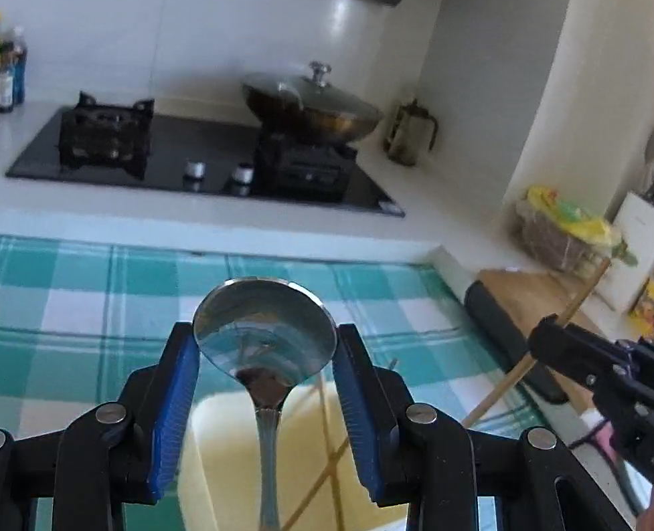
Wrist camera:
Let me know the depth of pixel (x=34, y=69). (in inches)
=> 30.3 inches.
Estimate the true distance between pixel (x=465, y=110) and pixel (x=34, y=69). (in inches)
=> 44.9 inches.
Please report the distance between the lens and pixel (x=288, y=141). (in inches)
=> 32.5 inches.
Guess how far pixel (x=427, y=440) is from the lens. (in inches)
=> 2.8 inches.
I want to know how far pixel (x=80, y=146) is from the camera. (in inches)
=> 25.2 inches.
